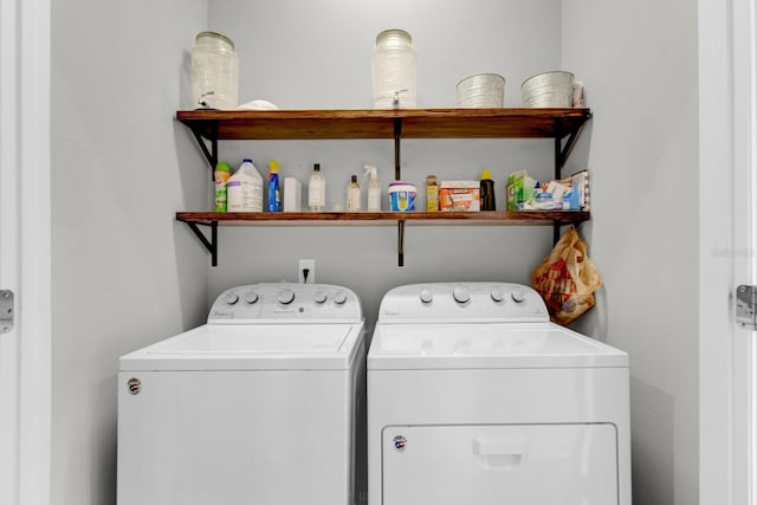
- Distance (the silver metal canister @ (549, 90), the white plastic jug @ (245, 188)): 4.3 feet
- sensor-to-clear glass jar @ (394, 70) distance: 5.9 feet
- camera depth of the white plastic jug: 6.1 feet
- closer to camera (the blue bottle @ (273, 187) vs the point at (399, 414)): the point at (399, 414)
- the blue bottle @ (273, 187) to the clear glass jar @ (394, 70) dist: 2.3 feet
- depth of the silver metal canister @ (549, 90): 5.9 feet
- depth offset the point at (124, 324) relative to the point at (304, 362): 0.6 feet
